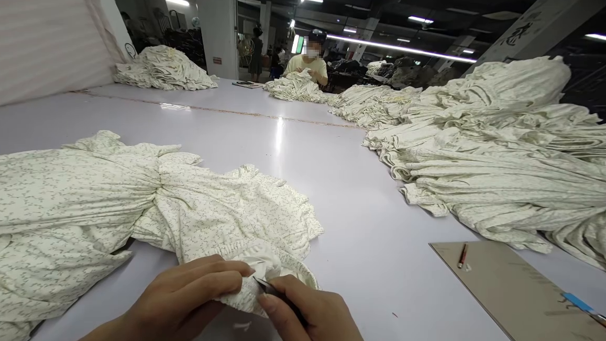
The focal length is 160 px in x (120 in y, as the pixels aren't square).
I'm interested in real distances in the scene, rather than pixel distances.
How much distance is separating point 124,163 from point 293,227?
33.1 centimetres

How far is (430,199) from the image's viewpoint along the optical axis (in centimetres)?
58.6

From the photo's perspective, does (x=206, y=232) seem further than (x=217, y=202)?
No

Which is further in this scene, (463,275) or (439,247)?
(439,247)

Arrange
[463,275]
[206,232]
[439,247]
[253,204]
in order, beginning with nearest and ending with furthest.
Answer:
1. [206,232]
2. [253,204]
3. [463,275]
4. [439,247]

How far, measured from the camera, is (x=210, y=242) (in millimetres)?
237

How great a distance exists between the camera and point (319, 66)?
1657mm

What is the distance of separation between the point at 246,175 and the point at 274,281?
1.031 feet

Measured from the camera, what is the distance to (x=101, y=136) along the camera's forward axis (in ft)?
1.300

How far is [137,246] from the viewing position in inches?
10.52

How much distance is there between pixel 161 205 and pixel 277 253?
239 mm

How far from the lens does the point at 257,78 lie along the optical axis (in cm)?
459.7

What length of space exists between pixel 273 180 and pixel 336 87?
18.150 ft

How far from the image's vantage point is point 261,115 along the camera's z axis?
0.957 meters

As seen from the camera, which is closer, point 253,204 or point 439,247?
point 253,204

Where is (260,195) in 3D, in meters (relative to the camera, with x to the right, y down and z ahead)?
(-0.091, 0.072, 0.335)

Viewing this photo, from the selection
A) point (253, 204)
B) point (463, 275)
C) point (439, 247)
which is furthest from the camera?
point (439, 247)

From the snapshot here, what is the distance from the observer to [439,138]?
2.385 feet

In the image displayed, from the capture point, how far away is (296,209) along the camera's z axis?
324 mm

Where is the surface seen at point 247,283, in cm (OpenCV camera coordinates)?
(-5.0, 13.5, 13.7)

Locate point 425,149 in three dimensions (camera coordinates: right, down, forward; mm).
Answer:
(429, -96, 670)

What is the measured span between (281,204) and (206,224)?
0.462 ft

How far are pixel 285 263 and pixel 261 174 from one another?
278 mm
